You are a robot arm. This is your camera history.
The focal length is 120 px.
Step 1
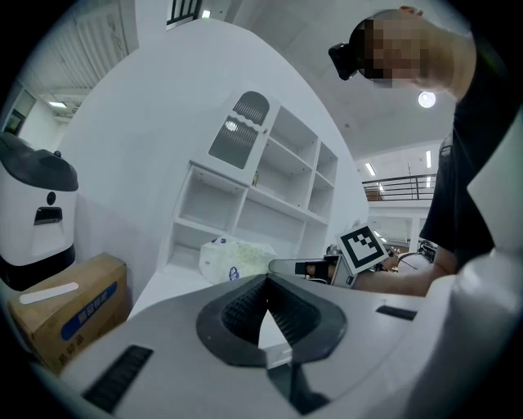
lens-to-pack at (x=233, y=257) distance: 190 mm
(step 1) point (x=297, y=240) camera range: 1068 mm
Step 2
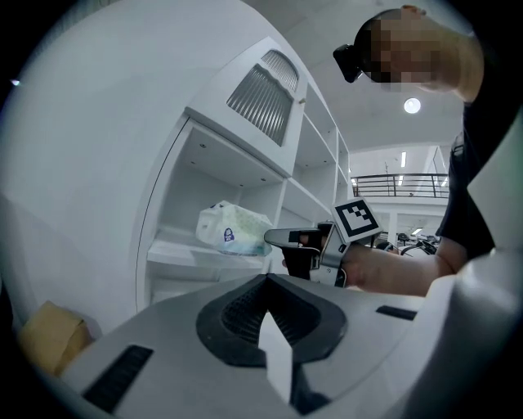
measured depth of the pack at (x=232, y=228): 202 mm
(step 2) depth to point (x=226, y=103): 207 mm
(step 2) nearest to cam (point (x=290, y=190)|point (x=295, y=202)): point (x=290, y=190)
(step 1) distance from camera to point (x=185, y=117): 636 mm
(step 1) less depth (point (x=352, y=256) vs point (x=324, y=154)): point (x=352, y=256)
